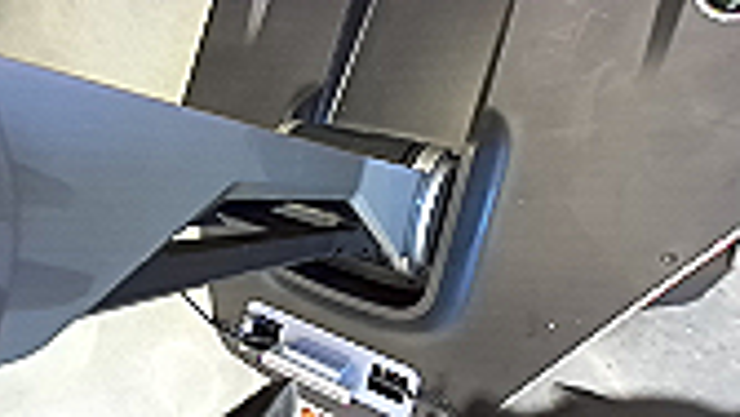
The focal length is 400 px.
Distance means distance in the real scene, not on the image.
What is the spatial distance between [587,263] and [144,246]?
1.129 feet

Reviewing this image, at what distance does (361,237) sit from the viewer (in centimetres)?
29.8

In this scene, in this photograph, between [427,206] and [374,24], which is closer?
[427,206]

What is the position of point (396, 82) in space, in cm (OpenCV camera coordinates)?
(3.2, -15.1, 47.8)

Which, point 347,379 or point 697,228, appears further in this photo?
point 347,379

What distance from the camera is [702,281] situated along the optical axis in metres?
0.347

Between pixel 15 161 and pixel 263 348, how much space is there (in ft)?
1.327

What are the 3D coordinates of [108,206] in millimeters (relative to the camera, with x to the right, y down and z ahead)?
(-79, -1, 120)

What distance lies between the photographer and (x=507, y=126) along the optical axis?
38.3 centimetres

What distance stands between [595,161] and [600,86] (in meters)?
0.070

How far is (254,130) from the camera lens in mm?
171

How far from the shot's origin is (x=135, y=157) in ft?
0.409

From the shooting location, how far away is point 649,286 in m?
0.333

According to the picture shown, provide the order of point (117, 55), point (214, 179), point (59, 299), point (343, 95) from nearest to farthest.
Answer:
point (59, 299) < point (214, 179) < point (343, 95) < point (117, 55)

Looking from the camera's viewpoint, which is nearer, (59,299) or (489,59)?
(59,299)

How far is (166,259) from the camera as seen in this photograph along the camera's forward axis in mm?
155

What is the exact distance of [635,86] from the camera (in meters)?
0.353

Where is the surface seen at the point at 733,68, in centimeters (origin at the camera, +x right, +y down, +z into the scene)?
(29.5, -11.4, 32.6)

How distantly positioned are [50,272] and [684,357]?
72.6 centimetres

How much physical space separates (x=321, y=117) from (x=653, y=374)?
1.947 ft

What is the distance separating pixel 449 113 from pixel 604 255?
0.672ft

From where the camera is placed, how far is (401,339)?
1.336 feet

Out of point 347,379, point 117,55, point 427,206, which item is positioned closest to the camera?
point 427,206
